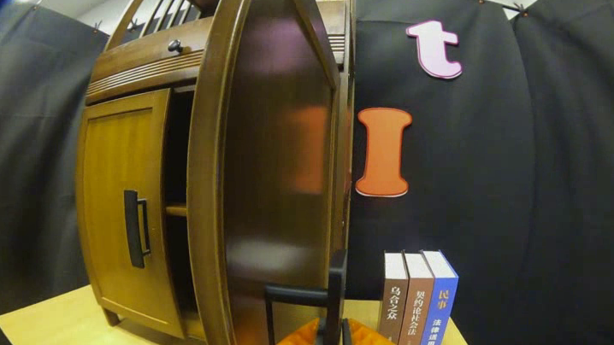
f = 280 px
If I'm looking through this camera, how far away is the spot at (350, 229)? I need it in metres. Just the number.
0.859
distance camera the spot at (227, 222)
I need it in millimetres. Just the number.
117
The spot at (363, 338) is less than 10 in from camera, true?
Yes.
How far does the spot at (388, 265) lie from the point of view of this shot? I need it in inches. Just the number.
18.1
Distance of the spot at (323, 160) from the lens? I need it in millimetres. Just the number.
320
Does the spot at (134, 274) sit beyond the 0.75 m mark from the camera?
No.
